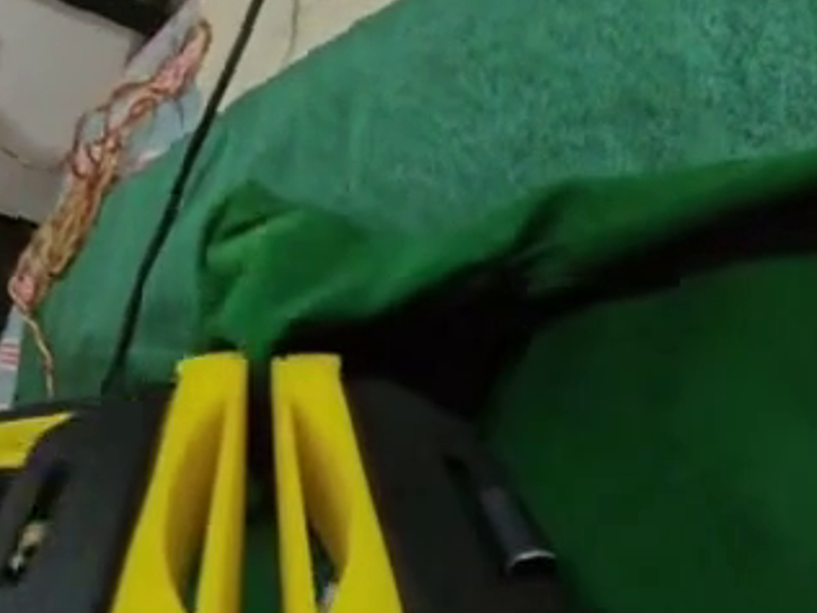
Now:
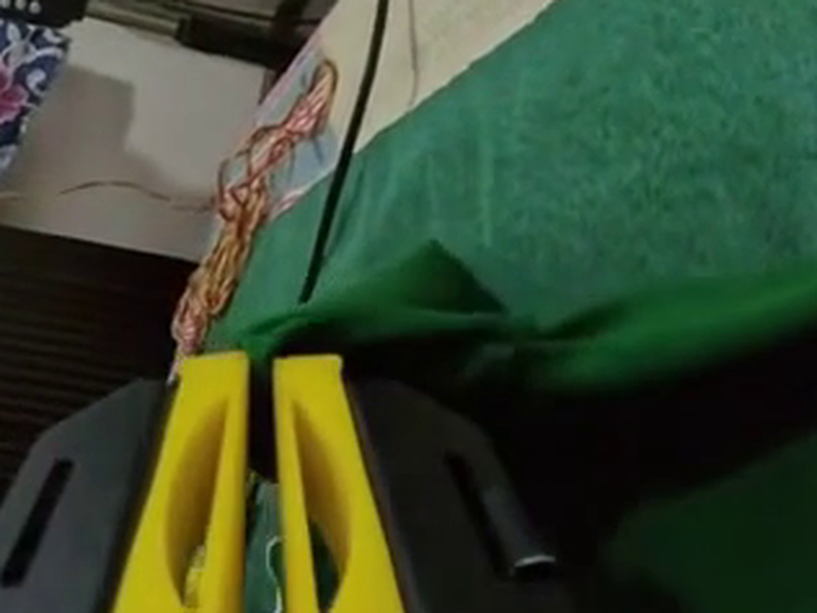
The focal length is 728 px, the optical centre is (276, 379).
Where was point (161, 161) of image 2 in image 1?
[15, 117]
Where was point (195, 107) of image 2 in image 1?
[57, 65]
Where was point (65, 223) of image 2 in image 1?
out of view
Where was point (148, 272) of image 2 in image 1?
out of view
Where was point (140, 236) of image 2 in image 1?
out of view
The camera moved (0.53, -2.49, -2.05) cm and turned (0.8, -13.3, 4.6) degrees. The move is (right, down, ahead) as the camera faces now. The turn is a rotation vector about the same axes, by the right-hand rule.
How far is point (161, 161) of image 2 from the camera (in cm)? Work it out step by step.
Match in image 1: (15, 117)
Lens distortion: too large to triangulate
Depth ≈ 157.1 cm
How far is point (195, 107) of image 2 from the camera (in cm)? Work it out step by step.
Match in image 1: (57, 65)
Lens distortion: too large to triangulate
Depth ≈ 160.6 cm
